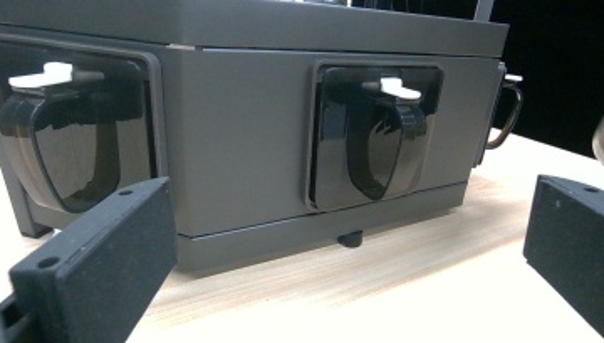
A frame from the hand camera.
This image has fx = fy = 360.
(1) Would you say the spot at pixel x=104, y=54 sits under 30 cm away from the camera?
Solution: yes
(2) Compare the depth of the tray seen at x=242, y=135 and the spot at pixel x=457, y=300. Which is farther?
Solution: the spot at pixel x=457, y=300
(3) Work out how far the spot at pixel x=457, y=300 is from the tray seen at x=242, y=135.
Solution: 14.9 cm
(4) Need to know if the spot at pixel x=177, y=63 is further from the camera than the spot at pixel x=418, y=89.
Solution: no
